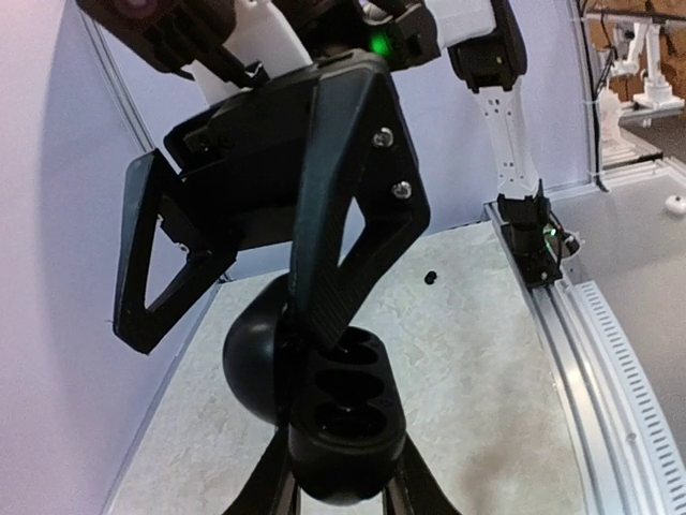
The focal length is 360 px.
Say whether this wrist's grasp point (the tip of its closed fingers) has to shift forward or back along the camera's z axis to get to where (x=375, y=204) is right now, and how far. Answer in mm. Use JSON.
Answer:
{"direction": "forward", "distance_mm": 31}

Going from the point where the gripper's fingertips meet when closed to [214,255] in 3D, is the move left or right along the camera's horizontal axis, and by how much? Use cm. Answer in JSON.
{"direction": "left", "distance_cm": 5.7}

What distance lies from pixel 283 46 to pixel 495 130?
424 millimetres

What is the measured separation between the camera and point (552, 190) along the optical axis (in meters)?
0.75

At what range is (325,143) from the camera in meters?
0.09

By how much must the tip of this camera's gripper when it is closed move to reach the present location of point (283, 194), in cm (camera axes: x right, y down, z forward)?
(-2.4, -7.7, 6.1)

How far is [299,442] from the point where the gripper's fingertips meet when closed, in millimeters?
34

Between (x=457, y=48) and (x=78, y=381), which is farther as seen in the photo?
(x=78, y=381)

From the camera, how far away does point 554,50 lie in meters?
0.59

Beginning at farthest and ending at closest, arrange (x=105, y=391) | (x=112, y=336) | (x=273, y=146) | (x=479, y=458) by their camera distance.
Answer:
(x=112, y=336) → (x=105, y=391) → (x=479, y=458) → (x=273, y=146)

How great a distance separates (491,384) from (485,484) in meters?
0.14

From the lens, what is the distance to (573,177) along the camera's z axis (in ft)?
2.41

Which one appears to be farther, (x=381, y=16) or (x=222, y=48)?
(x=381, y=16)

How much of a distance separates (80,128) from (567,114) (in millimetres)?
1065

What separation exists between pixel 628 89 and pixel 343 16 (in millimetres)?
1385

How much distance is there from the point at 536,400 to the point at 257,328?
1.483 ft

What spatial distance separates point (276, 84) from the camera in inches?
4.87

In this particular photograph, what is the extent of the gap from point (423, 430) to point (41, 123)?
85.6 cm

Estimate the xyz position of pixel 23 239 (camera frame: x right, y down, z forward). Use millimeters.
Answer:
(-548, -22, 467)

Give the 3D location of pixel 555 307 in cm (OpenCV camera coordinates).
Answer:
(33.9, 8.6, 50.2)

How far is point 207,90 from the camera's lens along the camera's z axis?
0.472 feet

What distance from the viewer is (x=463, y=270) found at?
2.164 feet

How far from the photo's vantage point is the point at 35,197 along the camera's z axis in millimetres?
504

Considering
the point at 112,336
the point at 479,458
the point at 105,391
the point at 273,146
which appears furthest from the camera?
the point at 112,336

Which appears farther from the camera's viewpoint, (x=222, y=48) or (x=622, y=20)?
(x=622, y=20)

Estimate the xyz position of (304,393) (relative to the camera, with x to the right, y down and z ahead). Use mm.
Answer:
(-7, 30, 73)

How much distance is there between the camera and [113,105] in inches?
28.57
